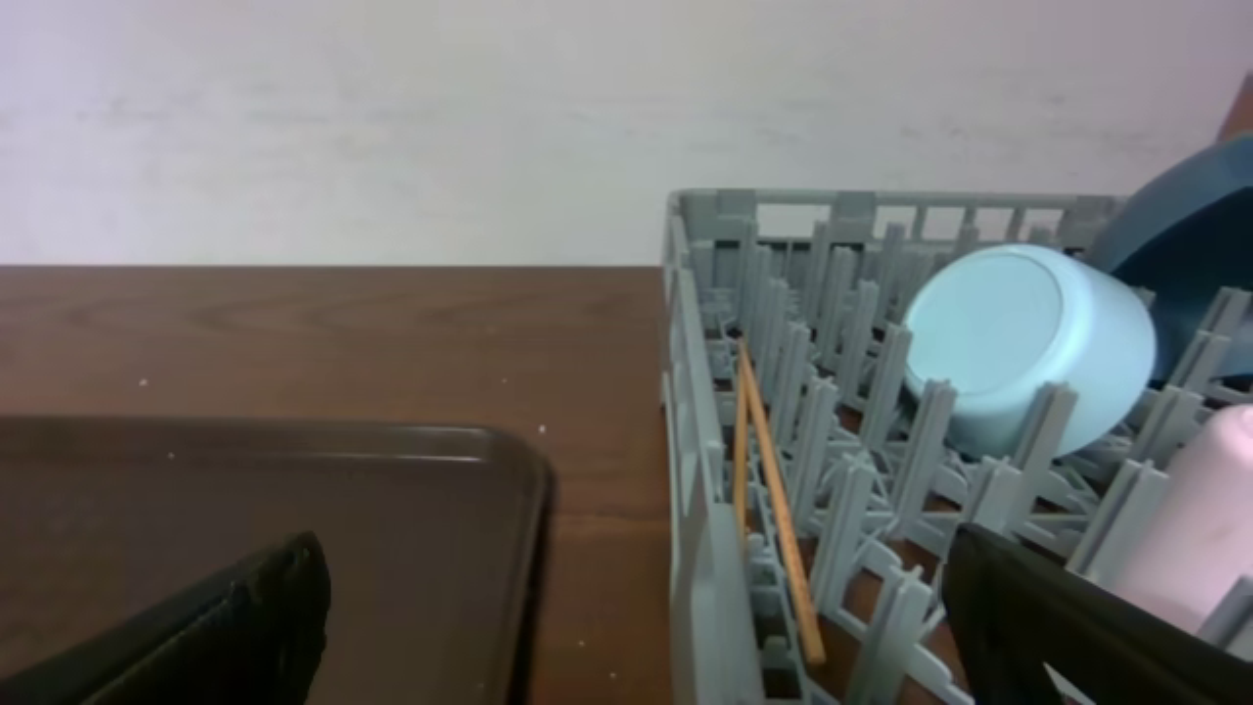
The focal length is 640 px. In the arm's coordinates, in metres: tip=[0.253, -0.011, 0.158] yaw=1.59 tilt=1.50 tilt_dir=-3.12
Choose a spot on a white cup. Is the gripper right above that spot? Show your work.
White cup: at (1024, 322)
Where the gripper would land: below the picture
Error right in the picture: about 0.195 m
Error up in the picture: about 0.210 m
Picture right, in the arm's axes = (cos(yaw), sin(yaw)) = (cos(1.59), sin(1.59)) = (-0.019, 1.000)
Picture up, in the arm's axes = (-sin(yaw), cos(yaw)) = (-1.000, -0.019)
Move = error right * picture right + error up * picture up = 0.195 * (-0.019, 1.000) + 0.210 * (-1.000, -0.019) = (-0.214, 0.191) m
Goal = tip + move = (0.253, -0.011) + (-0.214, 0.191) = (0.039, 0.180) m
Distance to move = sqrt((-0.214)^2 + 0.191^2) = 0.287 m
Lined up (within 0.02 m)? 0.287 >= 0.02, so no
